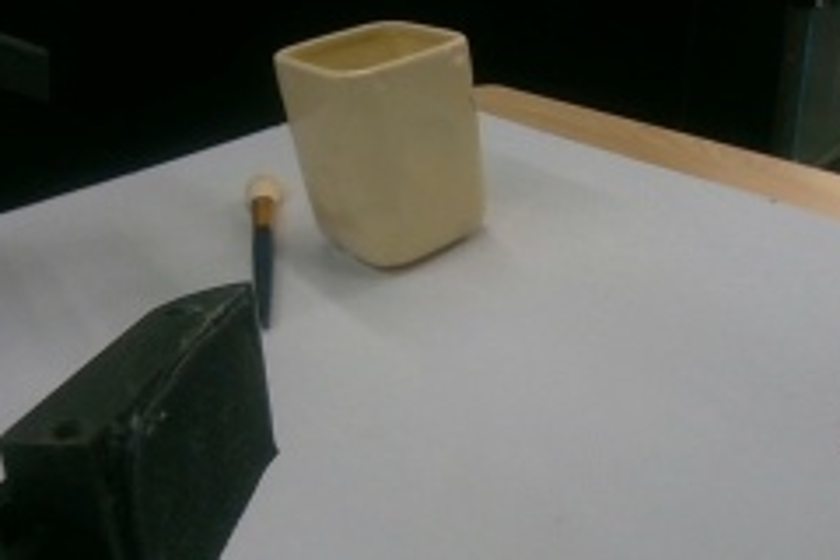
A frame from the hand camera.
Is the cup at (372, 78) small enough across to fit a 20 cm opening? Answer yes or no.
Yes.
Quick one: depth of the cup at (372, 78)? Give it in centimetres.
35.9 cm.
